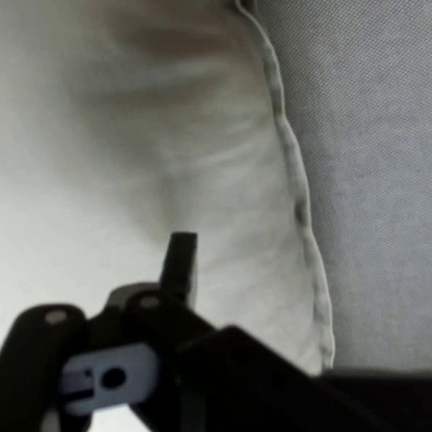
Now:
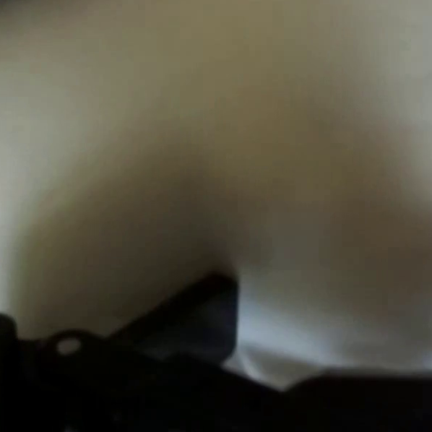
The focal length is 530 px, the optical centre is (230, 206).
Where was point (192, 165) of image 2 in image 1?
out of view
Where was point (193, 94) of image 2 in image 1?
out of view
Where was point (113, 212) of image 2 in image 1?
out of view
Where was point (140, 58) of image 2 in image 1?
out of view
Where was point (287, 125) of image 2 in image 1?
out of view
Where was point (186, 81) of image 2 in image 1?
out of view
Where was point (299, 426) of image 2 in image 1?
on the gripper
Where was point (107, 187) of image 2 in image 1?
out of view
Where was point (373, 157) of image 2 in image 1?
out of view
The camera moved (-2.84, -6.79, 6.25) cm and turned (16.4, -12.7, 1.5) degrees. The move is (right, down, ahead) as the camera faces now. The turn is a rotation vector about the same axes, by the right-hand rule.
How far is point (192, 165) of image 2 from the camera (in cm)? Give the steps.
Same point in image 1: out of view, so can't triangulate
Estimated depth ≈ 14.9 cm
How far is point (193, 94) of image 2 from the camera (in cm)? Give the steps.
Same point in image 1: out of view, so can't triangulate
Estimated depth ≈ 14.8 cm
